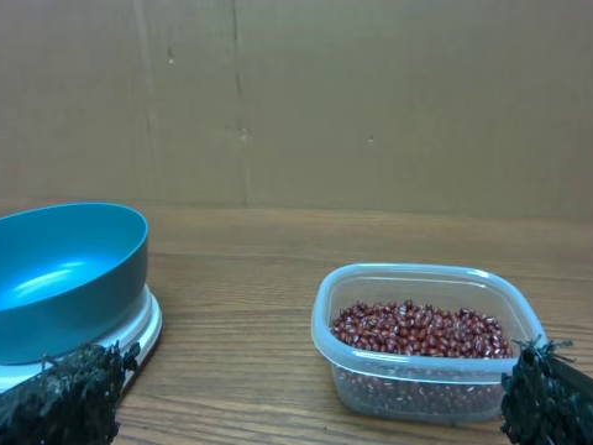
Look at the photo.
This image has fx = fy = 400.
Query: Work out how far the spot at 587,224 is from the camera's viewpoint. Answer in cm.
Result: 56.4 centimeters.
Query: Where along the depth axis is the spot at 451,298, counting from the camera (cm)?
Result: 33.8 centimeters.
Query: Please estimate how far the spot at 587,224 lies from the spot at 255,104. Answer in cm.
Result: 52.2 centimeters.
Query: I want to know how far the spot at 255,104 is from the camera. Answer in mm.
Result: 588 millimeters.
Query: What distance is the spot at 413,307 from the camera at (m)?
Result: 0.337 meters.
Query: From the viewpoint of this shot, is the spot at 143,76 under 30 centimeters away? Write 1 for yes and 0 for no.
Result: 0
